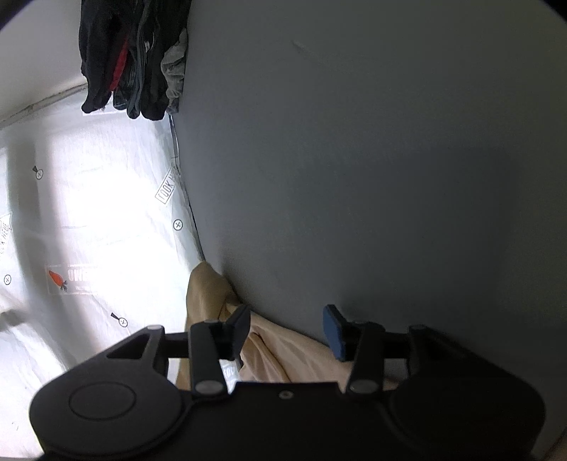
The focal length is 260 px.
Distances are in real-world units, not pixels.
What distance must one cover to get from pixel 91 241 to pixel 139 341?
63.0 centimetres

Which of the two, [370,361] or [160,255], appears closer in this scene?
[370,361]

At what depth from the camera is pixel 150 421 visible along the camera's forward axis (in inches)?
1.48

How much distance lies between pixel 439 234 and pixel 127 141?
733 millimetres

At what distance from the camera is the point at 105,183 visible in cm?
53.8

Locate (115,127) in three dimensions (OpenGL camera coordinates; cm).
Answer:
(-46.9, 31.2, -54.2)

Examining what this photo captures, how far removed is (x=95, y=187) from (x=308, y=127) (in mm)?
645

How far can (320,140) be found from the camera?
0.128 meters

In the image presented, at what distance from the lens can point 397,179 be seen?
3.70 inches

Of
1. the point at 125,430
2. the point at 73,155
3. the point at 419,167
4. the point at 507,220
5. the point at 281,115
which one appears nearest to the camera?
the point at 125,430

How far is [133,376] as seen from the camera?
51 millimetres

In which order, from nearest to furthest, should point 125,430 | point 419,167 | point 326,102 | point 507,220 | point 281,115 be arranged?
point 125,430, point 507,220, point 419,167, point 326,102, point 281,115

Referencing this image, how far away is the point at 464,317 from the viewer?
8.0 centimetres

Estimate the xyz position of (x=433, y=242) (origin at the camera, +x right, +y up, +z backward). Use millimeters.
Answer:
(52, 1, -87)

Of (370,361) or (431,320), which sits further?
(431,320)

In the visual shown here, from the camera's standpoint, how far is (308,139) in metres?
0.136

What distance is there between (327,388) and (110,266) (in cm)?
66.8

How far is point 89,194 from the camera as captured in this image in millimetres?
516

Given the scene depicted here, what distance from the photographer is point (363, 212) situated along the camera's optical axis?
0.117 m

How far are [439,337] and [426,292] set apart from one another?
0.074 ft

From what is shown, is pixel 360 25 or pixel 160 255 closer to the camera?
pixel 360 25

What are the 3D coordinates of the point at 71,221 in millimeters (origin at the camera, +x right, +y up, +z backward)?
(-552, 56, -490)

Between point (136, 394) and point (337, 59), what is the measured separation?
0.452ft
